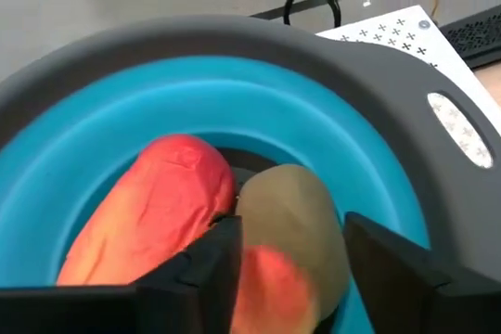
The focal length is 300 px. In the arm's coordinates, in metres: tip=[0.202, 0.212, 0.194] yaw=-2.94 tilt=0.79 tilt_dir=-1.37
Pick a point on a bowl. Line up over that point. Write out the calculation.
Bowl: at (447, 231)
Spot straight below the gripper: (289, 230)
Error right in the image ≈ 0.051 m
Error up in the image ≈ -0.006 m
Image right, in the arm's axes = (cos(yaw), sin(yaw)) = (cos(-2.94), sin(-2.94)) = (-0.980, -0.200)
Image up, in the arm's axes = (-sin(yaw), cos(yaw)) = (0.200, -0.980)
Move = error right × image right + error up × image up = 0.051 × (-0.980, -0.200) + (-0.006) × (0.200, -0.980) = (-0.051, -0.004) m
Target = tip + move = (0.202, 0.212) + (-0.051, -0.004) = (0.151, 0.208) m
Distance to move = √((-0.051)² + (-0.004)²) = 0.051 m
Lined up already (within 0.02 m)? 0.051 ≥ 0.02, so no
